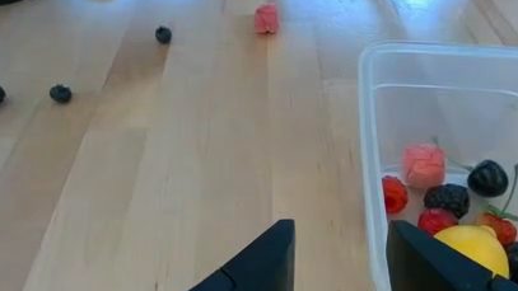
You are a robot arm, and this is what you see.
The remaining forward travel before the fingers are even with the dark bumpy berry @ 446,196 is 15.4 centimetres.
The yellow lemon @ 471,239 has a depth from the camera of 23.1 centimetres.
In this image, the yellow lemon @ 471,239 sits on the gripper's right.
